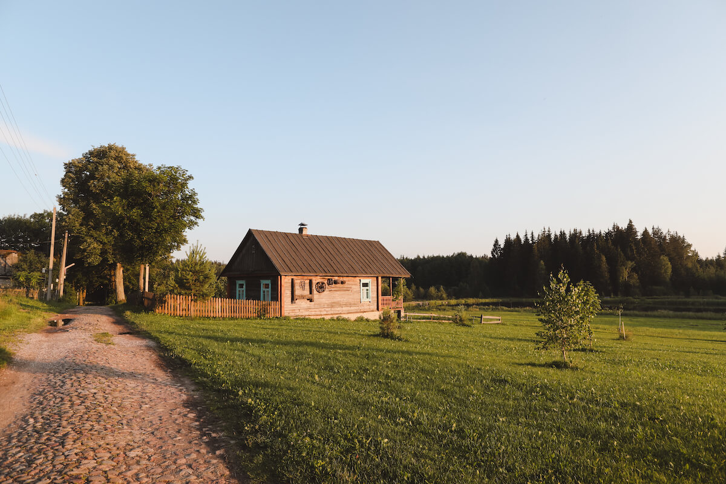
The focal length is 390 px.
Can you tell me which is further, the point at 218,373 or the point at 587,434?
the point at 218,373

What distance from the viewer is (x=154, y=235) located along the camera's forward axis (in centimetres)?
2950

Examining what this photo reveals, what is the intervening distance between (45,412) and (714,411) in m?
12.2

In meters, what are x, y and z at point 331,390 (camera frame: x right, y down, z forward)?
(-0.66, 3.16, 8.22)

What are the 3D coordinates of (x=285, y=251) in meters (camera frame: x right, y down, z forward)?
(-5.94, 0.72, 29.52)

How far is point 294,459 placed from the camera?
5.13 meters

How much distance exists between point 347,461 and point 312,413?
69.3 inches

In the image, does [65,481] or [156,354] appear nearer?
[65,481]

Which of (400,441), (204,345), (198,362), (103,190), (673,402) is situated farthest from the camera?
(103,190)

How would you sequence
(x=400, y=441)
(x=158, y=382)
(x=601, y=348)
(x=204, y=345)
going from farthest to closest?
(x=601, y=348)
(x=204, y=345)
(x=158, y=382)
(x=400, y=441)

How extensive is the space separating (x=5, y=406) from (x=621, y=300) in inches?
3316

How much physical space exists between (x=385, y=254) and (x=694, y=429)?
1196 inches

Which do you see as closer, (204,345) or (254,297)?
(204,345)

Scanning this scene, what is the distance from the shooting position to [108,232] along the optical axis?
3572cm

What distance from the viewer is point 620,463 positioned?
16.4 ft

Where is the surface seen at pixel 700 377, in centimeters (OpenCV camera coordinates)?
(973, 392, 1115)

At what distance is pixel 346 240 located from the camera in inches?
1391

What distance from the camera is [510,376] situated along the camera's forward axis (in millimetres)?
9953

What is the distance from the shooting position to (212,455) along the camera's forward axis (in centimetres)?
542

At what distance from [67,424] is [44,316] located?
21.0m

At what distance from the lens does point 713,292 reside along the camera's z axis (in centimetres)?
7969

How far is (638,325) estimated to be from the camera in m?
37.2

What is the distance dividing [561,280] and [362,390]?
8440 mm
